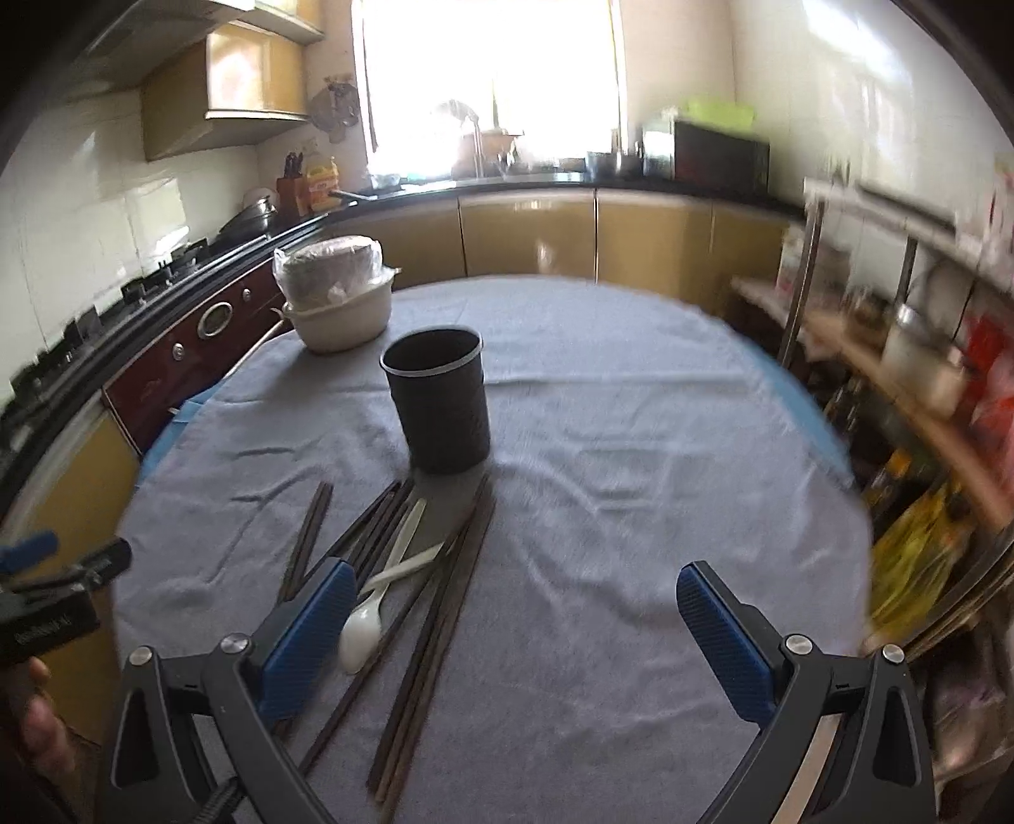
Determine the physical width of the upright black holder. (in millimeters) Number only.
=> 73
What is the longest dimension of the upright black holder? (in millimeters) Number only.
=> 127
